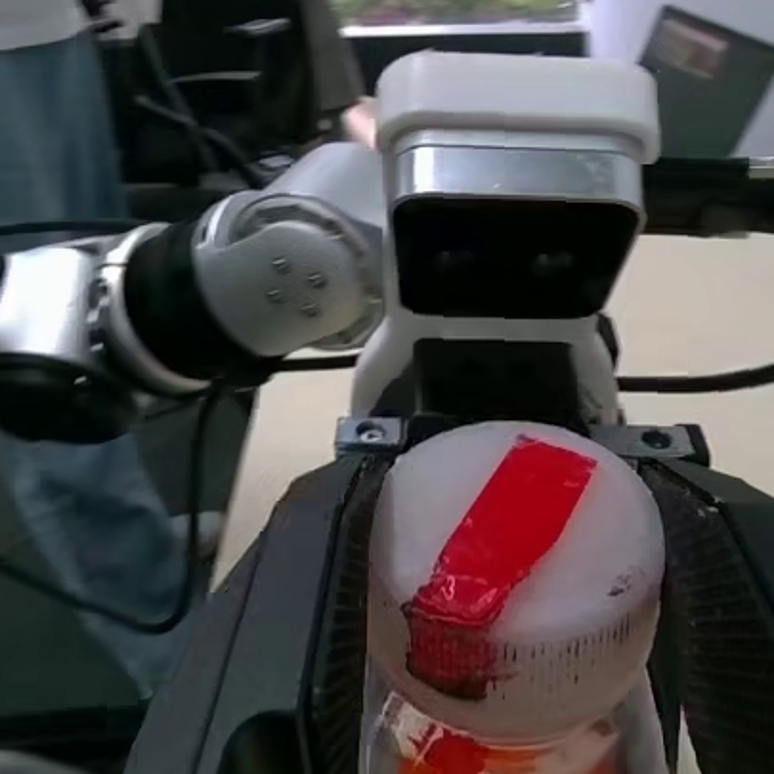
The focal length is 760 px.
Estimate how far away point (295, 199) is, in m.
0.243
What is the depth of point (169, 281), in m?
0.266
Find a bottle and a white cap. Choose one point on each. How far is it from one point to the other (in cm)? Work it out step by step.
Bottle: pixel (513, 752), depth: about 9.7 cm
White cap: pixel (568, 643), depth: about 8.3 cm
Offset in the image plane: about 1.9 cm
Depth offset = 9.7 - 8.3 = 1.4 cm
Straight-line distance = sqrt(offset in the image plane^2 + depth offset^2) = sqrt(1.9^2 + 1.4^2) = 2.4 cm
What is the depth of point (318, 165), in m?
0.254
